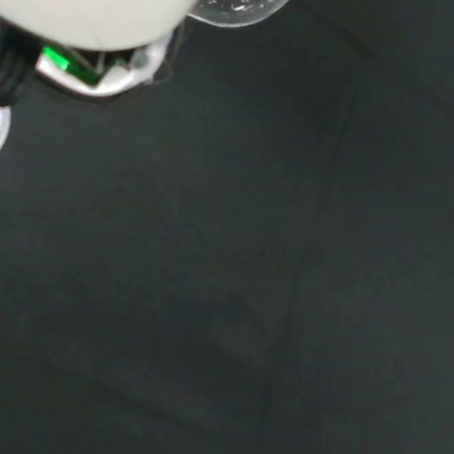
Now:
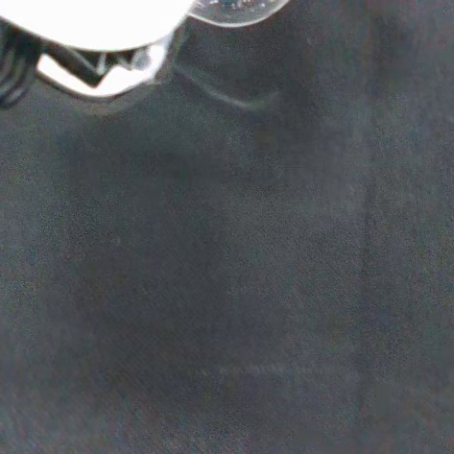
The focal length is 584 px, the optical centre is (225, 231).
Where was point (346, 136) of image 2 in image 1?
[278, 347]
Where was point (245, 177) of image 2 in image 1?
[244, 356]
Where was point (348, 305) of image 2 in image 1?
[267, 407]
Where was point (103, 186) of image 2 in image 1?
[201, 351]
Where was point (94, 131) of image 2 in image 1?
[200, 331]
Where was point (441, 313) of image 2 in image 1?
[294, 415]
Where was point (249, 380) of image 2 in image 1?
[234, 425]
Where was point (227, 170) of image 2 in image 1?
[238, 352]
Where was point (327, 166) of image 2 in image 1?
[270, 357]
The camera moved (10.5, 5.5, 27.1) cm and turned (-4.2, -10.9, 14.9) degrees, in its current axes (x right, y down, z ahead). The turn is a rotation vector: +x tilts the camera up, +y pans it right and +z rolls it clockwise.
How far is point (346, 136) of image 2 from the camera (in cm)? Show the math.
In image 1: (278, 347)
Lens distortion: small
Corrected for the turn = (278, 347) rotated by (4.2, 10.9, -14.9) degrees = (415, 275)
Shift in y = 275 - 136 = 139 px
Pixels from centre = 275 - 231 = 44 px
Depth = (focal length * move down - pixels from centre * move ahead) / shift = (584 * 5.5 - 44 * 27.1) / 139 = (3212 - 1192.4) / 139 = 2019.6 / 139 = 14.5 cm
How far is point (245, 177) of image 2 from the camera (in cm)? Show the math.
In image 1: (244, 356)
Lens distortion: small
Corrected for the turn = (244, 356) rotated by (4.2, 10.9, -14.9) degrees = (382, 291)
Shift in x = 382 - 245 = 137 px
Pixels from centre = 382 - 225 = 157 px
Depth = (focal length * move right - pixels from centre * move ahead) / shift = (584 * 10.5 - 157 * 27.1) / 137 = (6132 - 4254.7) / 137 = 1877.3 / 137 = 13.7 cm
